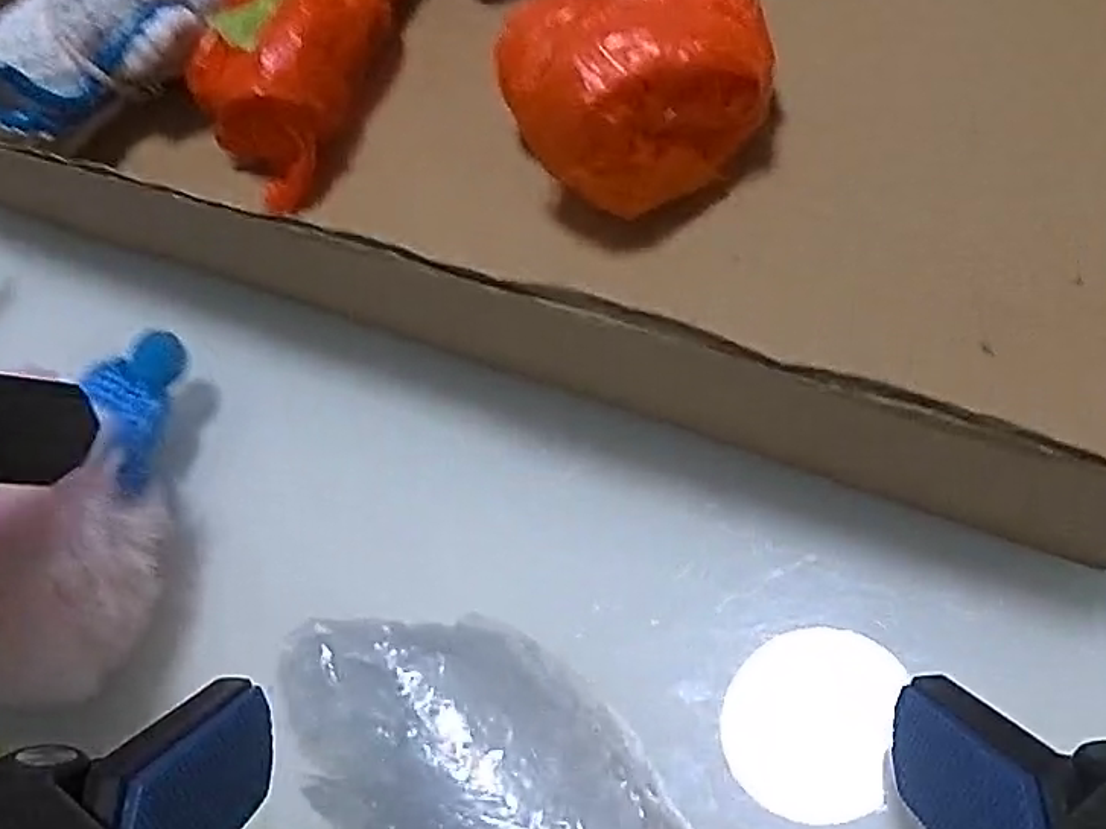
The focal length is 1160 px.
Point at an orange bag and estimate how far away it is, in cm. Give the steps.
Position in the image: (636, 93)
Edges: (522, 135), (766, 26)
Span in the image = √((766 - 522)² + (135 - 26)²) = 267 px
Physical span ≈ 4.8 cm
Distance = focal length × physical span / span in the image = 1160 × 4.8 / 267 = 20.9 cm
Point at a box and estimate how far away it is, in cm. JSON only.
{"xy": [966, 292], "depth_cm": 19.6}
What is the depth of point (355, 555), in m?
0.214
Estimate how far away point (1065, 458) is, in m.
0.144
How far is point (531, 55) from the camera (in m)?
0.200
